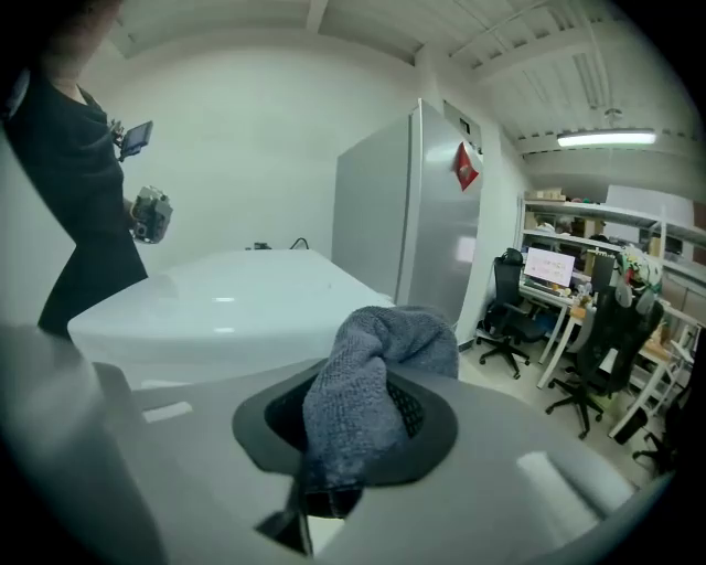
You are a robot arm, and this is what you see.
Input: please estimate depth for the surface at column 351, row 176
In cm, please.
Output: 65.4
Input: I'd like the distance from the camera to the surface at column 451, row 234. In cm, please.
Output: 52.5
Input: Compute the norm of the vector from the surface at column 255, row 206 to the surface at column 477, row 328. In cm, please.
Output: 237.0
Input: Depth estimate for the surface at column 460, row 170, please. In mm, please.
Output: 464
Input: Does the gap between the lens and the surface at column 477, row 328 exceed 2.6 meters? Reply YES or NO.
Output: NO.
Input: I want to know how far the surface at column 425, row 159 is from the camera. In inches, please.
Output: 14.6
